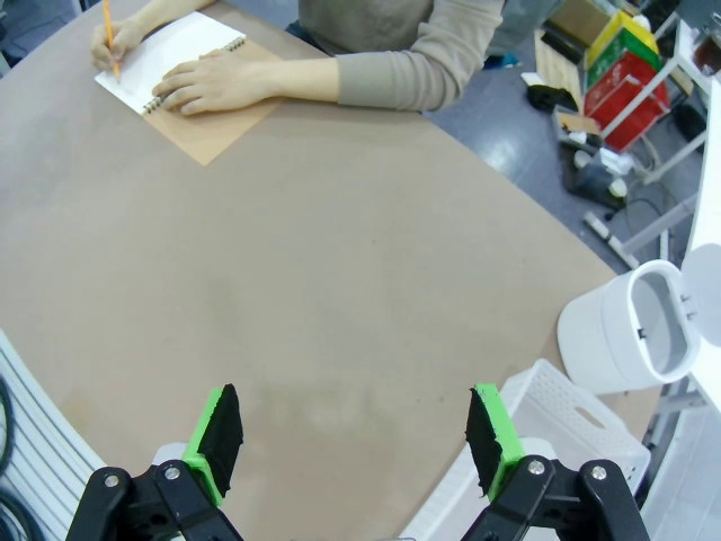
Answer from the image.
I'd like to know the distance between the spot at pixel (x=317, y=263) and the spot at pixel (x=256, y=99). I need it in inches. A rough figure will do.
9
What's the camera's distance to the spot at pixel (x=676, y=503)? I need it in inches. A rough figure will do.
43
Work out how much farther the spot at pixel (x=256, y=99) lies from the camera than the spot at pixel (x=197, y=375) does. I need it in inches. A rough figure will do.
4
Depth reading at the spot at pixel (x=441, y=355)? I need it in inches. A rough figure will do.
17
